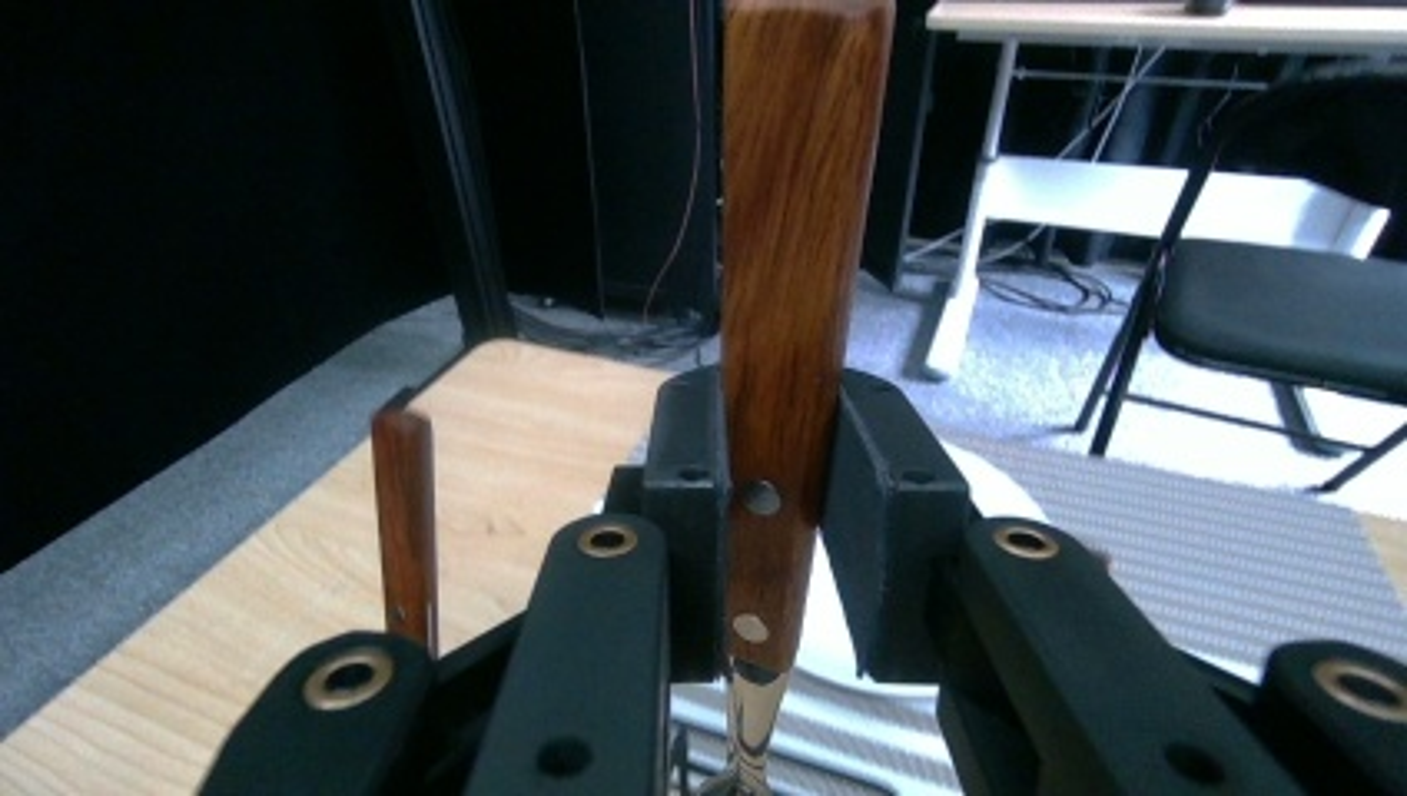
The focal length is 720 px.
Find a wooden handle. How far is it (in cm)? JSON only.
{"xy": [403, 442], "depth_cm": 19.1}
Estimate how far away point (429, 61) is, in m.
1.247
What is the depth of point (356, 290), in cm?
142.5
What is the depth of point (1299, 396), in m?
1.427
